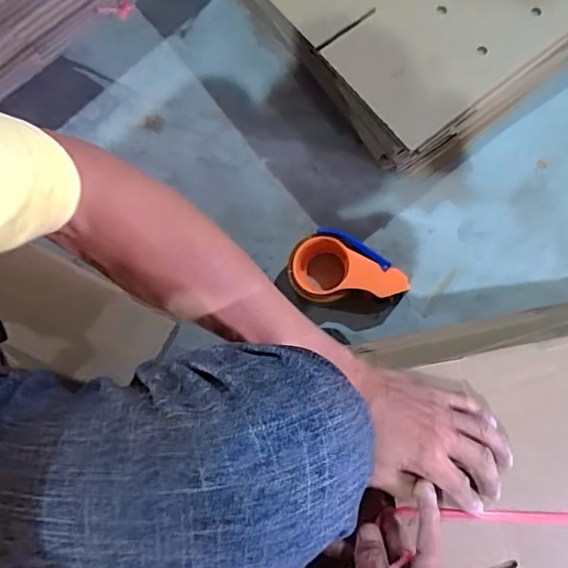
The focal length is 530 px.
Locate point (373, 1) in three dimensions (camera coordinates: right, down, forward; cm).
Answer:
(11.3, -35.1, 63.8)

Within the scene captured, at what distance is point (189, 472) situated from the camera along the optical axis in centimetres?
24.1

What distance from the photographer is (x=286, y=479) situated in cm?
23.1

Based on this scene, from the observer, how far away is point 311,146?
77.4 centimetres

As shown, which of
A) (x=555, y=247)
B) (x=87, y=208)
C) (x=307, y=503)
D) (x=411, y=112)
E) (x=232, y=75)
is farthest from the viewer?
(x=232, y=75)

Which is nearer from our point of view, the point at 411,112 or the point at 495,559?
the point at 495,559

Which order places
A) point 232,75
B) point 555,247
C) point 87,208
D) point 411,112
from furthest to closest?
point 232,75 → point 555,247 → point 411,112 → point 87,208

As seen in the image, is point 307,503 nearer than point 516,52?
Yes

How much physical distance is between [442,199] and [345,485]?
22.87 inches

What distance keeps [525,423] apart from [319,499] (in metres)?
0.33

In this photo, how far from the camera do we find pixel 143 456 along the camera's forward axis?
0.26 m

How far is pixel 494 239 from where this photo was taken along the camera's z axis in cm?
72.5

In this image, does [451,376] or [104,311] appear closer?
[451,376]

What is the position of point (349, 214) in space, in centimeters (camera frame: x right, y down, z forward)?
(9.7, -10.0, 75.0)

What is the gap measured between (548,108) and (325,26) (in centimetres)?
36.0

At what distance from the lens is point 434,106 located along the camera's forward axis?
0.62 metres

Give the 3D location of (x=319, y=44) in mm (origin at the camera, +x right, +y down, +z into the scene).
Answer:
(47, -299, 652)

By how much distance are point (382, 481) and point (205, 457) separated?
236 mm

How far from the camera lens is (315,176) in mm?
768

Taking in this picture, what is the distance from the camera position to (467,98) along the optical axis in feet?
2.02

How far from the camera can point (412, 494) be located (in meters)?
0.43

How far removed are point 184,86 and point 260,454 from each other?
0.69m

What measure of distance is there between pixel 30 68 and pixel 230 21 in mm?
311
